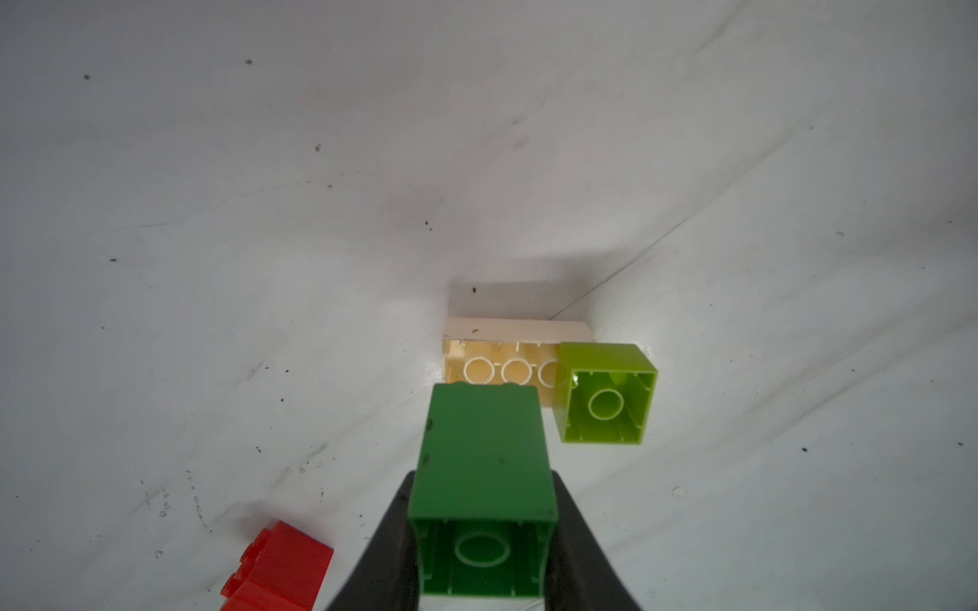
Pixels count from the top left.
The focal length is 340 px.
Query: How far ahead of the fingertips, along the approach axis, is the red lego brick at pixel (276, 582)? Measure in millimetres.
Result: 37 mm or so.
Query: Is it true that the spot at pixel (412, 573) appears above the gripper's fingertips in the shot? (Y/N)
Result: N.
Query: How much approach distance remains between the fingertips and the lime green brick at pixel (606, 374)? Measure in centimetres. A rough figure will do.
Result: Still 4 cm.
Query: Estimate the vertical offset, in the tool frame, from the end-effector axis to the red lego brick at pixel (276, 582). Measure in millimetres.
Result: Move 121 mm down.
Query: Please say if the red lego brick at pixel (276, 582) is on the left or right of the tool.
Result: Should be left.
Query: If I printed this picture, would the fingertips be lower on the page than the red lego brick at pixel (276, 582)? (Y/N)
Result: N.
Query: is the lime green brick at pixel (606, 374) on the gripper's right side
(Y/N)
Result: Y
